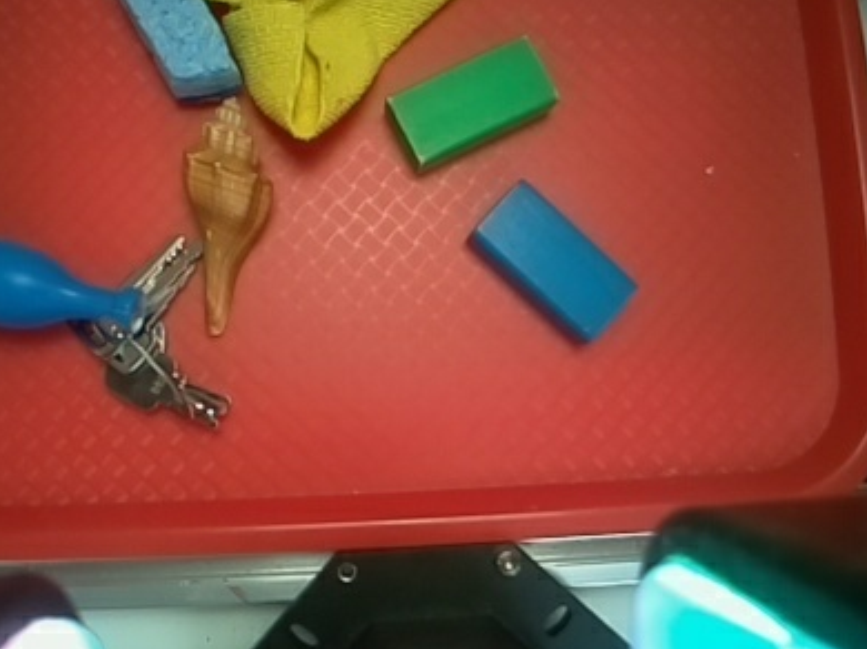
- How wide does the hand have to open to take the blue block at (554,261)?
- 3.3 cm
- I want to know how far the blue block at (554,261) is from the camera.
- 27.9 cm
- How wide is the green block at (470,103) from the gripper's point of view?
- 3.1 cm
- What is the true length of the blue block at (554,261), not its size in pixels?
- 6.3 cm
- Determine the length of the green block at (470,103).
- 6.1 cm
